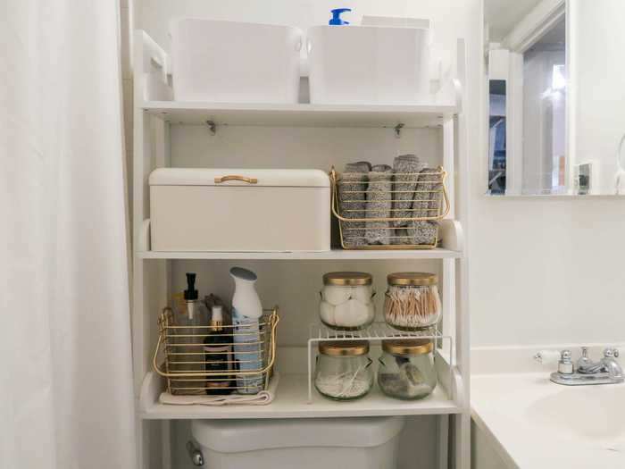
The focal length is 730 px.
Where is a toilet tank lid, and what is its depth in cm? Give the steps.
Pixel: (293, 432)
Endpoints: (193, 434), (400, 431)
Size in the image = √((400 - 193)² + (434 - 431)²) = 207 px
Real size ≈ 41.2 cm
Depth = focal length × real size / size in the image = 730 × 41.2 / 207 = 145.3 cm
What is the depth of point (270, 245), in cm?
139.5
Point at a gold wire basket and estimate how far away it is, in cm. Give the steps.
Pixel: (196, 359)
Endpoints: (153, 359), (275, 353)
Size in the image = √((275 - 153)² + (359 - 353)²) = 122 px
Real size ≈ 24.6 cm
Depth = focal length × real size / size in the image = 730 × 24.6 / 122 = 147.2 cm
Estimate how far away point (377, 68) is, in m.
1.403
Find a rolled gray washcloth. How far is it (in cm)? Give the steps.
Pixel: (354, 202)
Endpoints: (351, 247), (355, 163)
Size in the image = √((355 - 351)² + (247 - 163)²) = 84 px
Real size ≈ 16.8 cm
Depth = focal length × real size / size in the image = 730 × 16.8 / 84 = 146.0 cm
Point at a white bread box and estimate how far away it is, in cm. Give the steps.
Pixel: (240, 209)
Endpoints: (151, 209), (329, 209)
Size in the image = 329 - 151 = 178 px
Real size ≈ 34.1 cm
Depth = focal length × real size / size in the image = 730 × 34.1 / 178 = 139.8 cm
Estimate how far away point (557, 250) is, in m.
1.697
